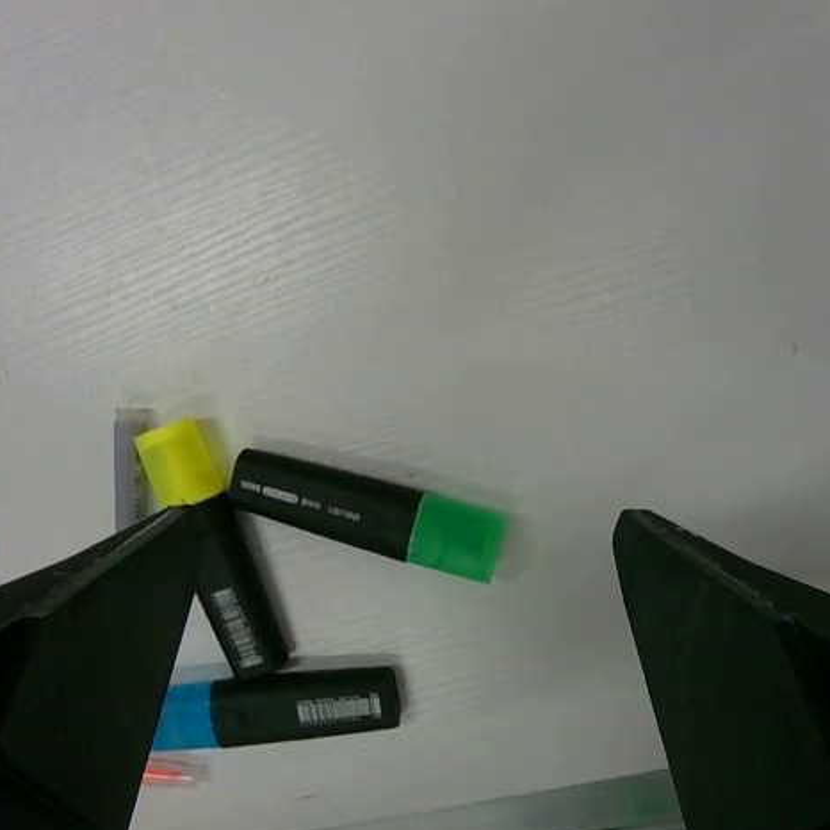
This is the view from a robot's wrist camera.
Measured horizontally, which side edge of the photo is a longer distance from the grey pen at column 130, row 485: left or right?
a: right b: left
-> a
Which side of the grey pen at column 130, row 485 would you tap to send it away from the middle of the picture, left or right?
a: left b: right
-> b
